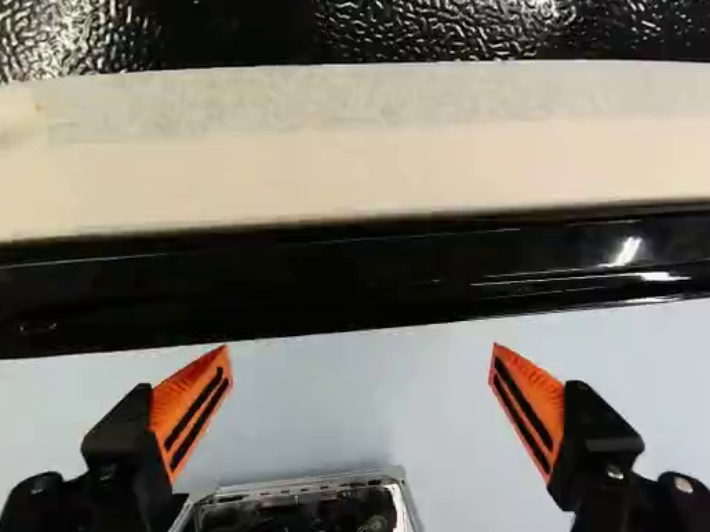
is pixel (455, 350) closer than 58 cm to the camera
Reply YES or NO.

NO

Pixel (378, 341): less than 70 cm from camera? Reply YES or NO.

NO

Is the gap between the camera and pixel (91, 363) smaller than 170 cm? Reply YES or NO.

YES

Estimate the distance that separates pixel (24, 371) and pixel (378, 341). Give it in centimeters.

93.9 cm

